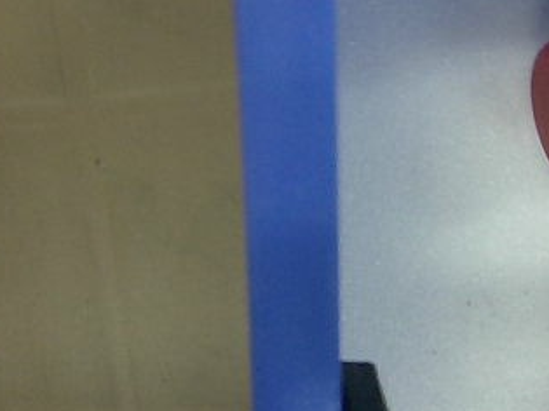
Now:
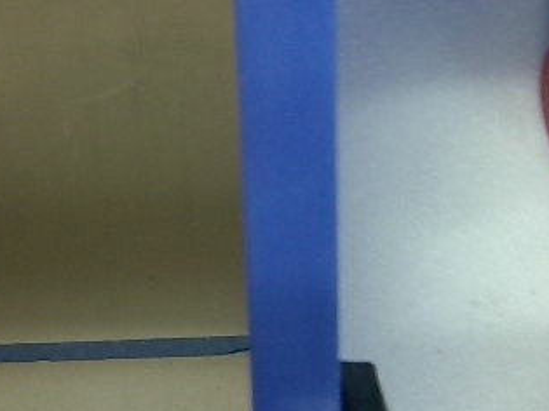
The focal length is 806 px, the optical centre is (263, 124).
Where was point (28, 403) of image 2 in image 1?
out of view
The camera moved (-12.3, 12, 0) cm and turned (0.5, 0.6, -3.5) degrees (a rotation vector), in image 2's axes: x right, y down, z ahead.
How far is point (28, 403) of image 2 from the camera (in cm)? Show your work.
Same point in image 1: out of view, so can't triangulate
Depth by eye ≈ 38.3 cm
